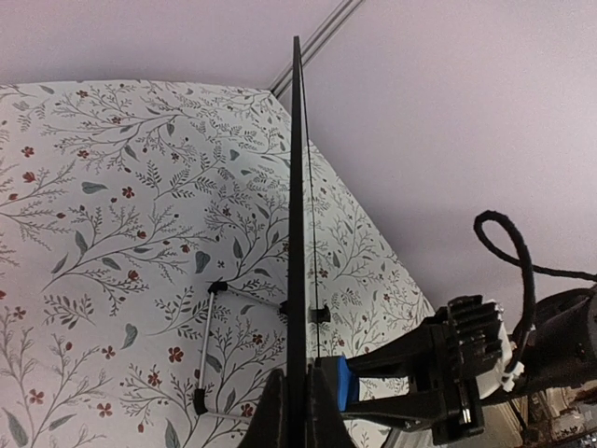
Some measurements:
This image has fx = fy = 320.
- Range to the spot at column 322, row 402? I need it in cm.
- 7.1 cm
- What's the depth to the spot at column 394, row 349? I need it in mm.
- 207 mm
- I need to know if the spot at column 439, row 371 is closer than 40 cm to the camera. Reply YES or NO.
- YES
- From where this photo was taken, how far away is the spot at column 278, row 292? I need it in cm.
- 41.9 cm
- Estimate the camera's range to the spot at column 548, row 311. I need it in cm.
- 21.4 cm
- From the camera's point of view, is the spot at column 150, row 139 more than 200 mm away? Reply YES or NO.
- YES
